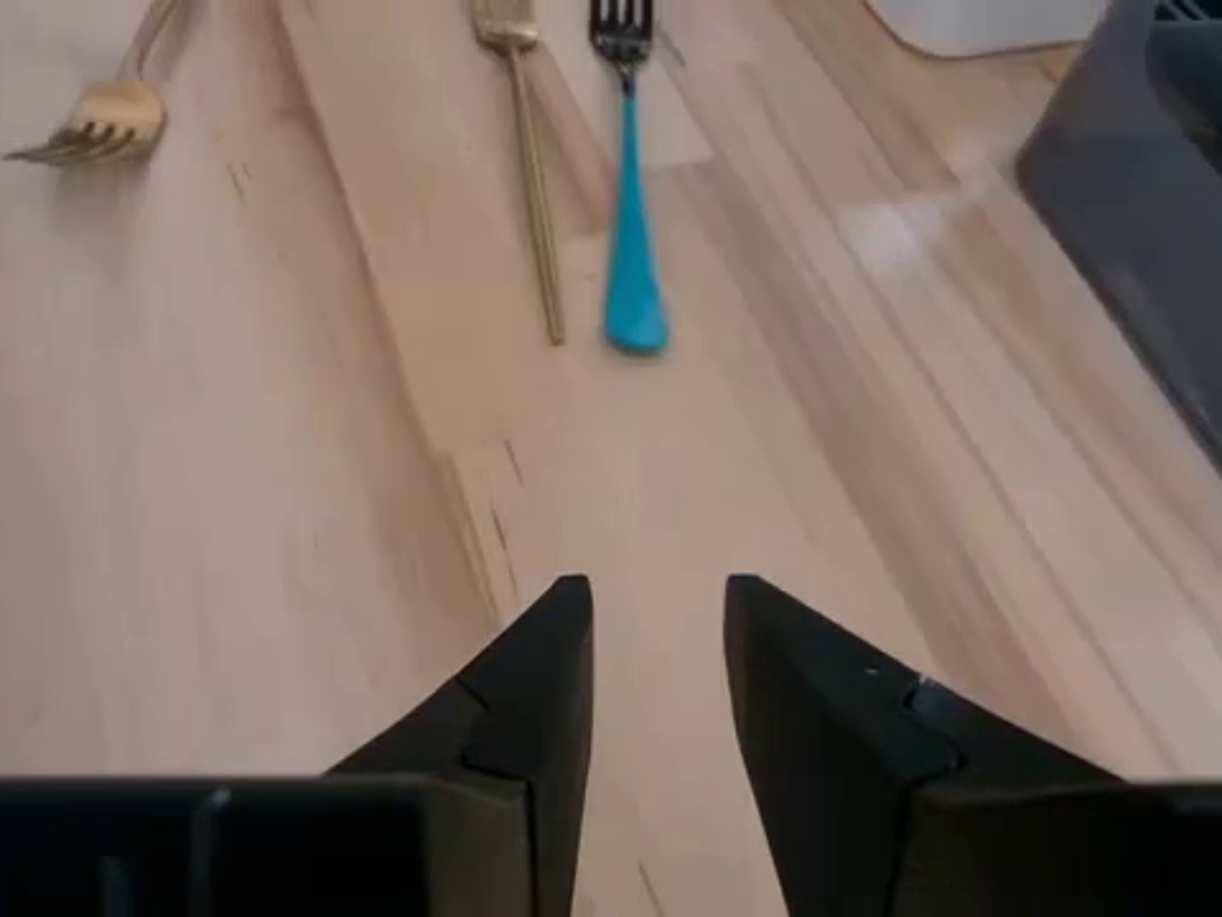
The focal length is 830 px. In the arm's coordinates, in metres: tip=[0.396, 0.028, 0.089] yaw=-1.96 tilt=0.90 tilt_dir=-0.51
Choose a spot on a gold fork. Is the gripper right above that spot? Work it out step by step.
Gold fork: pixel (115, 123)
Spot straight below the gripper: (575, 758)
Offset right in the picture ≈ -0.151 m
Offset up in the picture ≈ 0.183 m
Picture right, in the arm's axes = (cos(yaw), sin(yaw)) = (cos(-1.96), sin(-1.96)) = (-0.379, -0.925)
Picture up, in the arm's axes = (-sin(yaw), cos(yaw)) = (0.925, -0.379)
Move = offset right · picture right + offset up · picture up = -0.151 · (-0.379, -0.925) + 0.183 · (0.925, -0.379) = (0.227, 0.070) m
Target = tip + move = (0.396, 0.028) + (0.227, 0.070) = (0.623, 0.098) m
Distance to move = √(0.227² + 0.070²) = 0.238 m
Lined up (within 0.02 m)? 0.238 ≥ 0.02, so no
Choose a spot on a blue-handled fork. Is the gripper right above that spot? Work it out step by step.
Blue-handled fork: pixel (630, 59)
Spot straight below the gripper: (575, 758)
Offset right in the picture ≈ 0.016 m
Offset up in the picture ≈ 0.262 m
Picture right, in the arm's axes = (cos(yaw), sin(yaw)) = (cos(-1.96), sin(-1.96)) = (-0.379, -0.925)
Picture up, in the arm's axes = (-sin(yaw), cos(yaw)) = (0.925, -0.379)
Move = offset right · picture right + offset up · picture up = 0.016 · (-0.379, -0.925) + 0.262 · (0.925, -0.379) = (0.236, -0.114) m
Target = tip + move = (0.396, 0.028) + (0.236, -0.114) = (0.632, -0.086) m
Distance to move = √(0.236² + (-0.114)²) = 0.262 m
Lined up (within 0.02 m)? 0.262 ≥ 0.02, so no
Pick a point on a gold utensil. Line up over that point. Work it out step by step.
Gold utensil: pixel (510, 42)
Spot straight below the gripper: (575, 758)
Offset right in the picture ≈ -0.031 m
Offset up in the picture ≈ 0.261 m
Picture right, in the arm's axes = (cos(yaw), sin(yaw)) = (cos(-1.96), sin(-1.96)) = (-0.379, -0.925)
Picture up, in the arm's axes = (-sin(yaw), cos(yaw)) = (0.925, -0.379)
Move = offset right · picture right + offset up · picture up = -0.031 · (-0.379, -0.925) + 0.261 · (0.925, -0.379) = (0.253, -0.070) m
Target = tip + move = (0.396, 0.028) + (0.253, -0.070) = (0.649, -0.042) m
Distance to move = √(0.253² + (-0.070)²) = 0.263 m
Lined up before the move (within 0.02 m)? 0.263 ≥ 0.02, so no
